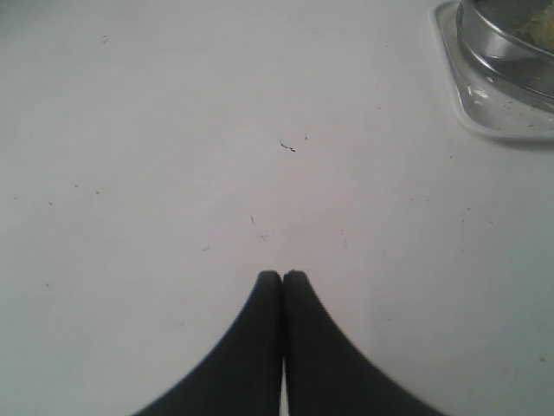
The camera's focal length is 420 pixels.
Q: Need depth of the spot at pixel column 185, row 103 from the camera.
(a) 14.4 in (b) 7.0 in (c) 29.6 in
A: a
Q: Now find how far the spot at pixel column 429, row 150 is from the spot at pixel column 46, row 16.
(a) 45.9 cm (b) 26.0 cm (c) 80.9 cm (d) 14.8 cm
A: a
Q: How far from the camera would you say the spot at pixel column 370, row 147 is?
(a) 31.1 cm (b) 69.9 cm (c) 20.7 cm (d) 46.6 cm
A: a
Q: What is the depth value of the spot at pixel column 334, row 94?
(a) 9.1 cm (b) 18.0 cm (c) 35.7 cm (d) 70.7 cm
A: c
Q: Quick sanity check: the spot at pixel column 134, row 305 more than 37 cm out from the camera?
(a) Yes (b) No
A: b
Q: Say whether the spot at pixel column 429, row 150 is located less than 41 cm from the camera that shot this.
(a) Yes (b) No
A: a
